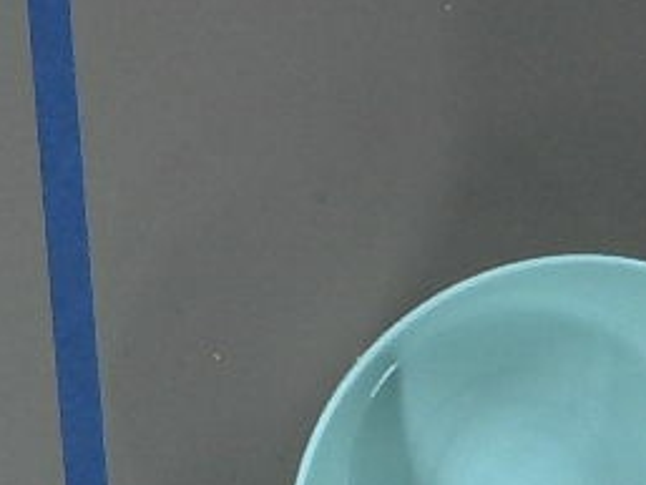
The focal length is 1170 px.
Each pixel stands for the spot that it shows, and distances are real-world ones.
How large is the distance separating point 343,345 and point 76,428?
0.223 feet

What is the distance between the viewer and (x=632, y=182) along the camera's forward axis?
0.952ft

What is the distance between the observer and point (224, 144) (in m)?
0.280

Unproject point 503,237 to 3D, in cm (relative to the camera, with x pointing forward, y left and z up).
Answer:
(28.9, -4.4, 0.1)

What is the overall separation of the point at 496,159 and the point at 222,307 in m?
0.076

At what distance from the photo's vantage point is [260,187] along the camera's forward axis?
0.282 m

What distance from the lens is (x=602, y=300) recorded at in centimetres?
27.7

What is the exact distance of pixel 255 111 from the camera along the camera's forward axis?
0.280 meters

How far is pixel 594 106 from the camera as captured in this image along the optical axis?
288 millimetres

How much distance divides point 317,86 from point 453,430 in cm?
9.0

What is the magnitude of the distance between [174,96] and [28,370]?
75 millimetres

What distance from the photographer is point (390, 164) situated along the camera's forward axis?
0.284m

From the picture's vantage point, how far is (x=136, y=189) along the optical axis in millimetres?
279

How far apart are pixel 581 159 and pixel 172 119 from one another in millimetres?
100

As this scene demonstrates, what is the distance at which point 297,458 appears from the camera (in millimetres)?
288

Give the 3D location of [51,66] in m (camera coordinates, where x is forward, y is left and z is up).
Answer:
(0.275, 0.065, 0.042)

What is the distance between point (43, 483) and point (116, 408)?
0.084 feet

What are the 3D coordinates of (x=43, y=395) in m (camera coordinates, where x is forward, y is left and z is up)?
(0.281, 0.068, -0.037)
